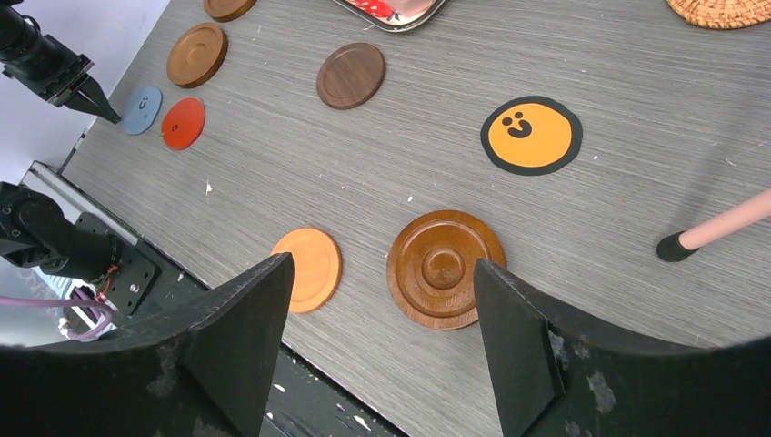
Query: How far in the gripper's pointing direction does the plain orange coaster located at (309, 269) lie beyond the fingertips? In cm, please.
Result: 14.0 cm
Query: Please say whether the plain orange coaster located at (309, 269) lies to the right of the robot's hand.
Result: no
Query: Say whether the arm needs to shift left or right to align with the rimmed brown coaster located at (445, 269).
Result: right
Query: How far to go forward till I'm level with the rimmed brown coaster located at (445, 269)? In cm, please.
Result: 11.2 cm
